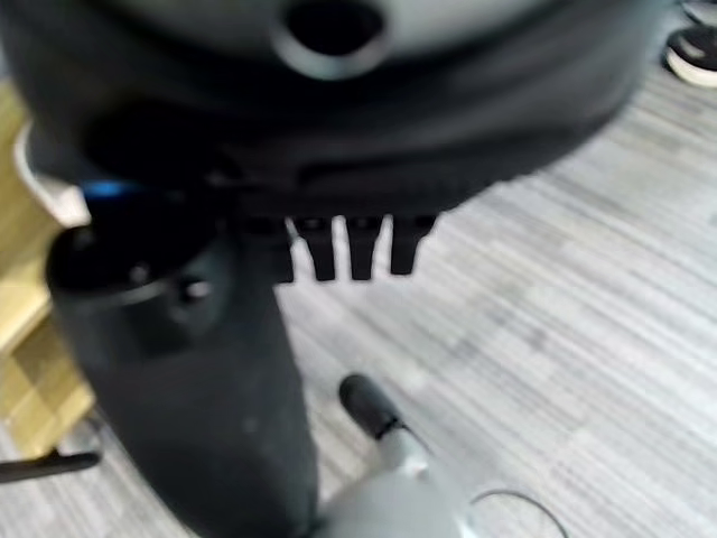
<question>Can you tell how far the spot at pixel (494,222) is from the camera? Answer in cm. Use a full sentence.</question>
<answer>The camera sees the spot at pixel (494,222) at a depth of 63.7 cm.</answer>
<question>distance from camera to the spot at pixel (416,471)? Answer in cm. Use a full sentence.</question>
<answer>Measured from the camera, the spot at pixel (416,471) is 29.7 cm away.</answer>
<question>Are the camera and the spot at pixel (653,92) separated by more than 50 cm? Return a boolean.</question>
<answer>true</answer>
